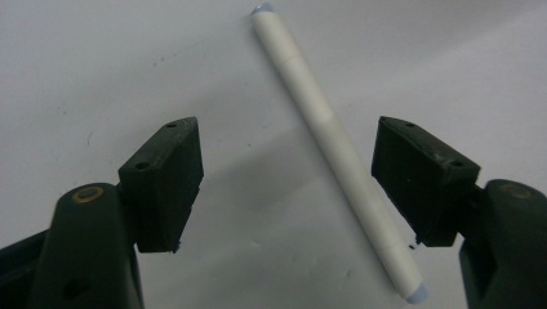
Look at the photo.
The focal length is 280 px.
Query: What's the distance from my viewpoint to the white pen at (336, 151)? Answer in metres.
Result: Approx. 0.122 m.
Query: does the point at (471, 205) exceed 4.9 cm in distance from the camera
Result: Yes.
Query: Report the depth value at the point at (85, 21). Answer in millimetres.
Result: Approx. 130 mm.
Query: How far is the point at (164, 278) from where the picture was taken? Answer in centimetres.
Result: Approx. 12.7 cm.
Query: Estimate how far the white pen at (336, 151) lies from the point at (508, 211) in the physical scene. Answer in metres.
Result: Approx. 0.066 m.
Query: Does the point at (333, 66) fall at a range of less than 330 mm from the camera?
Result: Yes.
